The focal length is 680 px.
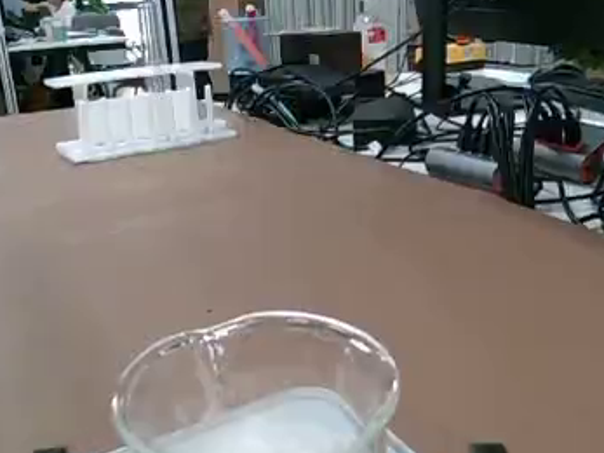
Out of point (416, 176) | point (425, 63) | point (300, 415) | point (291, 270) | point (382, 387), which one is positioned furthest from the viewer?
point (425, 63)

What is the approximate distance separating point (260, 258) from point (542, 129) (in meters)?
0.375

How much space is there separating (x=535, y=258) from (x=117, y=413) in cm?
34.6

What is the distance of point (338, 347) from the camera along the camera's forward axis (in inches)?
11.61

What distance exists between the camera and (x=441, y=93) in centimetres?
107.1

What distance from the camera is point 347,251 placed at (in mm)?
499

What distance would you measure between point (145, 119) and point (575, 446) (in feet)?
2.331

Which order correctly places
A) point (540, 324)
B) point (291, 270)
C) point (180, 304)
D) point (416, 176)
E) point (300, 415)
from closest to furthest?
1. point (300, 415)
2. point (540, 324)
3. point (180, 304)
4. point (291, 270)
5. point (416, 176)

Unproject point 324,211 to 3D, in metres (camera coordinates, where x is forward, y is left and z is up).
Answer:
(0.586, -0.020, 0.013)

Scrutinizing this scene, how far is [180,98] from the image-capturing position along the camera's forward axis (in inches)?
34.92

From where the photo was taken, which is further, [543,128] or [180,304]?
[543,128]

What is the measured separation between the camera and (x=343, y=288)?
43.6 cm

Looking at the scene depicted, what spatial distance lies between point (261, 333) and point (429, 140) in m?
0.624

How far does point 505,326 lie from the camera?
1.230ft

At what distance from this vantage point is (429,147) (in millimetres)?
829

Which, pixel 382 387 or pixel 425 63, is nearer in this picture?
pixel 382 387

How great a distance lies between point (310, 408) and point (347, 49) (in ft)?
3.191

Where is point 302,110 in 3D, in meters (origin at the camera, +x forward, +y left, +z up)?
(0.999, 0.000, 0.172)

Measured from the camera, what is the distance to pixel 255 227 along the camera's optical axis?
0.563 metres

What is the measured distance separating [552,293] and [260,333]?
0.218 m

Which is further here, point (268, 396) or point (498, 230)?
point (498, 230)

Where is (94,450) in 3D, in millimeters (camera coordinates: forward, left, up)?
(296, 90, -97)

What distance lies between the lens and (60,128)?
107.0cm
